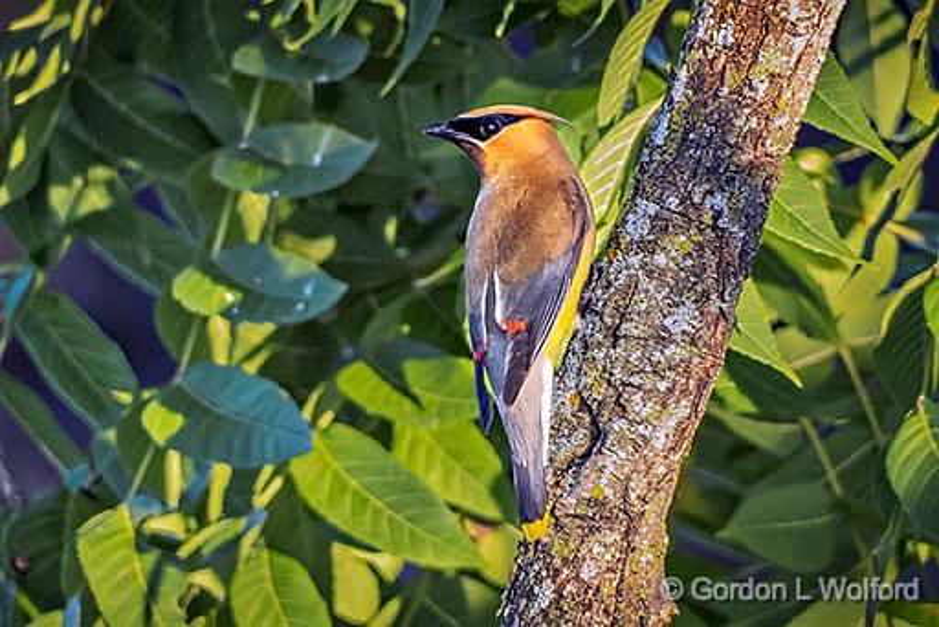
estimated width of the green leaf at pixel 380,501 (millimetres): 28
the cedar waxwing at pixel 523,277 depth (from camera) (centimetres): 97
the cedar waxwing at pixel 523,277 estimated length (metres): 0.15
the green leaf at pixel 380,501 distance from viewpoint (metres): 0.97
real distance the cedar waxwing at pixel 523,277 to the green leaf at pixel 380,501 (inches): 4
